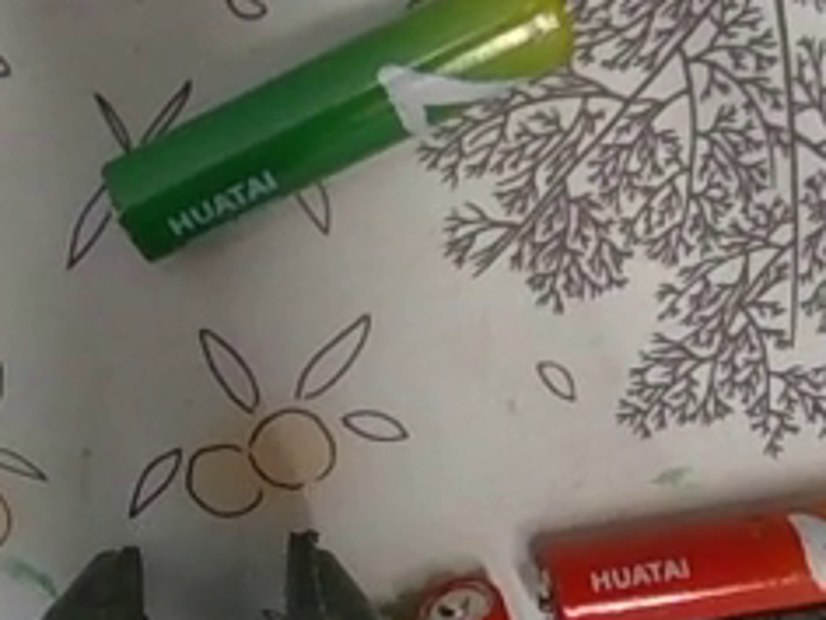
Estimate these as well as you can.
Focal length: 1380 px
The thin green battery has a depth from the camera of 11.7 cm.
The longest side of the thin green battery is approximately 4.2 cm.
